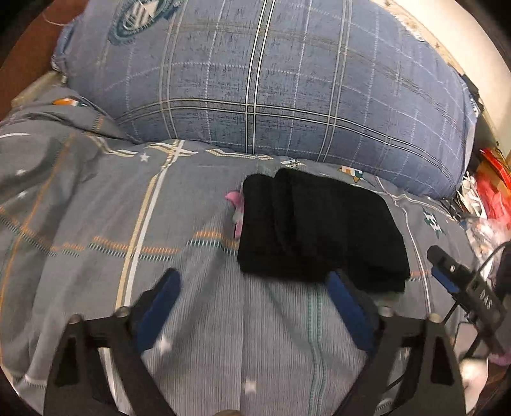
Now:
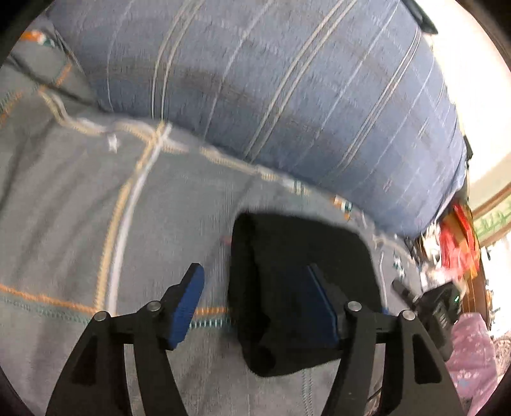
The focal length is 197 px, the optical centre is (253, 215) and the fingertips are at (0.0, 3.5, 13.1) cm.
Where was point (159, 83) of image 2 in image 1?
[166, 112]
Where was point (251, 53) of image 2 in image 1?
[217, 73]
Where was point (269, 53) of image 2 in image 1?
[229, 68]
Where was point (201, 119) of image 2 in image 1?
[203, 129]
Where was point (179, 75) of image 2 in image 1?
[176, 104]
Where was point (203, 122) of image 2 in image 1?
[205, 131]
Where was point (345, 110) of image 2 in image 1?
[308, 85]
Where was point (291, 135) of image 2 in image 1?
[272, 120]
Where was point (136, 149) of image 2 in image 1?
[160, 158]
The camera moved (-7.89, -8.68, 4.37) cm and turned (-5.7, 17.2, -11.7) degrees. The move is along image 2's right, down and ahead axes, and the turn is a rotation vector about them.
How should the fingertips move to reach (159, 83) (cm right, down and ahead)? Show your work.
In image 1: (166, 112)
Lens distortion: noticeable, but triangulation still works here
Corrected for the turn = (166, 112) rotated by (5.7, -17.2, 11.7) degrees = (106, 34)
Parallax in x = 106 − 159 = -53 px
Pixels from centre = 106 − 253 = -147 px
Depth = (focal length × move right − pixels from centre × move ahead) ÷ parallax = (197 × (-7.89) − (-147) × 4.37) ÷ (-53) = (-1554.33 − (-642.39)) ÷ (-53) = -911.94 ÷ (-53) = 17.2 cm
Right of the camera ≈ -11.0 cm
Down from the camera ≈ -15.4 cm
Offset = (right, down, depth) − fingertips = (-11.0, -15.4, 17.2) − (0.0, 3.5, 13.1) = (-11.0, -18.9, 4.1) cm
Is that point where the fingertips would close? no
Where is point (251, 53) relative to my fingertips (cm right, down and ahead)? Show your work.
In image 1: (217, 73)
Lens distortion: noticeable, but triangulation still works here
Corrected for the turn = (217, 73) rotated by (5.7, -17.2, 11.7) degrees = (183, 14)
Parallax in x = 183 − 251 = -68 px
Pixels from centre = 183 − 253 = -70 px
Depth = (focal length × move right − pixels from centre × move ahead) ÷ parallax = (197 × (-7.89) − (-70) × 4.37) ÷ (-68) = (-1554.33 − (-305.9)) ÷ (-68) = -1248.43 ÷ (-68) = 18.4 cm
Right of the camera ≈ -0.2 cm
Down from the camera ≈ -20.1 cm
Offset = (right, down, depth) − fingertips = (-0.2, -20.1, 18.4) − (0.0, 3.5, 13.1) = (-0.2, -23.6, 5.3) cm
Is that point where the fingertips would close? no
